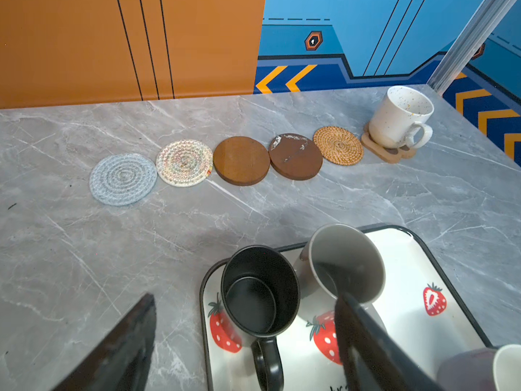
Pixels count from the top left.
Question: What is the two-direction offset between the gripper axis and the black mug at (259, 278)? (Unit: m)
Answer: The sideways and vertical offset from the gripper's axis to the black mug at (259, 278) is 0.020 metres right and 0.185 metres down.

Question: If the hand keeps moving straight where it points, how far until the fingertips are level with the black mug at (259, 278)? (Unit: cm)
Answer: 17.3 centimetres more.

